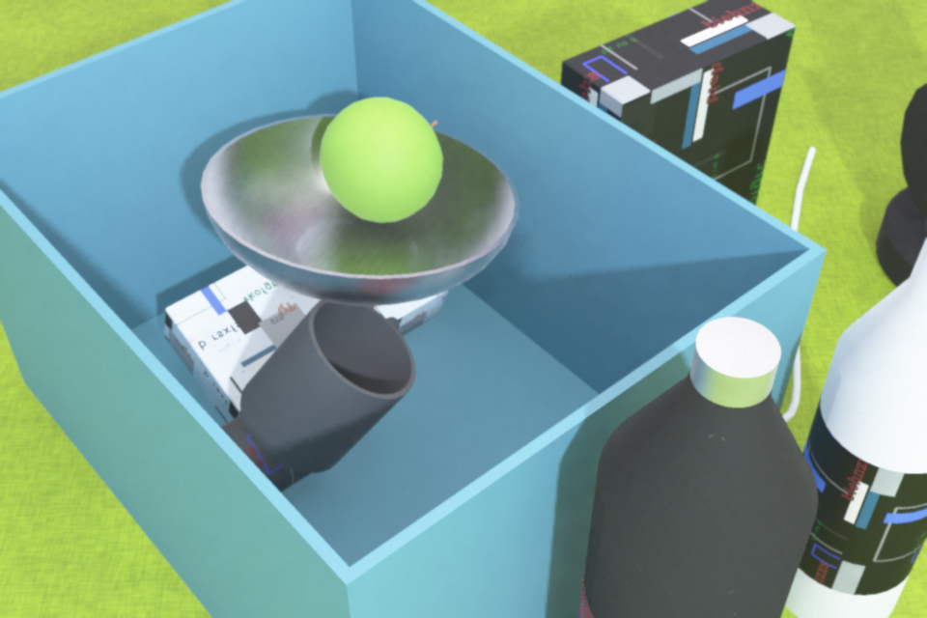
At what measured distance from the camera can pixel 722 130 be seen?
30.97 inches

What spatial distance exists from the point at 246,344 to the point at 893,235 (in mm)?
482

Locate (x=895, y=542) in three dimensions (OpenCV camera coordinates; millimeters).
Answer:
(228, 123, 632)

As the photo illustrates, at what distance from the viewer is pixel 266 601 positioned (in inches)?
22.74

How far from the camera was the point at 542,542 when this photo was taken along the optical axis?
0.566 metres

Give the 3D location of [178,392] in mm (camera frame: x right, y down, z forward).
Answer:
(-127, 37, 535)

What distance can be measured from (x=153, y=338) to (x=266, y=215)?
6.89 inches

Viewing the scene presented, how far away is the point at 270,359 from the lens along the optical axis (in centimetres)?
69.3

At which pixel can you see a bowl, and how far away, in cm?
(323, 234), 74.5 cm

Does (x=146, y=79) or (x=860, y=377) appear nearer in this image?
(x=860, y=377)

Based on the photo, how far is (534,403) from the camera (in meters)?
0.817

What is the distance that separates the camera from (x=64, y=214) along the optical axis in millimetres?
772

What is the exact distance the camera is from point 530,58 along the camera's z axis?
3.699 ft

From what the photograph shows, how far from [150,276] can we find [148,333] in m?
0.043

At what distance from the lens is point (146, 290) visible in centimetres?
85.6

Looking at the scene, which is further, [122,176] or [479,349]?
[479,349]

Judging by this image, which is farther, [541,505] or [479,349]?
[479,349]

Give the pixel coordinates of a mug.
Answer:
(318, 399)

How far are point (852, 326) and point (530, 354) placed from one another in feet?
0.954
